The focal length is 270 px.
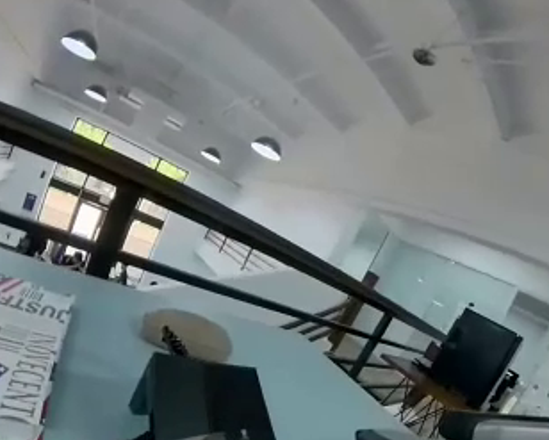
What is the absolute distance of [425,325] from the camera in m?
1.67

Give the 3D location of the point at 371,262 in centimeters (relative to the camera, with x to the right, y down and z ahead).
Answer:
(189.5, 77.5, 504.2)

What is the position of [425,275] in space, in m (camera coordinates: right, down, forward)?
(2.805, 0.905, 4.531)

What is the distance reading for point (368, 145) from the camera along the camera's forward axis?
15.067 ft

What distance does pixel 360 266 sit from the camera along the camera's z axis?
4973mm

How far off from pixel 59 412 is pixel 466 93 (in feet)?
13.39

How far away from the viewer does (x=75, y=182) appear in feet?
18.98

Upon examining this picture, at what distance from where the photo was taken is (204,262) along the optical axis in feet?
20.65

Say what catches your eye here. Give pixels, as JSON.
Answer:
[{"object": "phone", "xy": [229, 430]}]

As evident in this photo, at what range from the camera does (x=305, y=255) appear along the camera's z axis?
959 mm

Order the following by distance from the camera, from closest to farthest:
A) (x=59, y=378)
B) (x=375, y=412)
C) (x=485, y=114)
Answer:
(x=59, y=378), (x=375, y=412), (x=485, y=114)

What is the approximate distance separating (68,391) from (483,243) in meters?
3.64

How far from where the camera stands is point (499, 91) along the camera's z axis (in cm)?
243.7

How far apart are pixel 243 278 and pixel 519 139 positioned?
148.05 inches

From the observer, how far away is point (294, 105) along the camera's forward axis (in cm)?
499.7

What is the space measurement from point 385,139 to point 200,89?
355.6 centimetres

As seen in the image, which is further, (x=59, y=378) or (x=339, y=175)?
(x=339, y=175)

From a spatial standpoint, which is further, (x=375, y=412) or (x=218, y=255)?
(x=218, y=255)
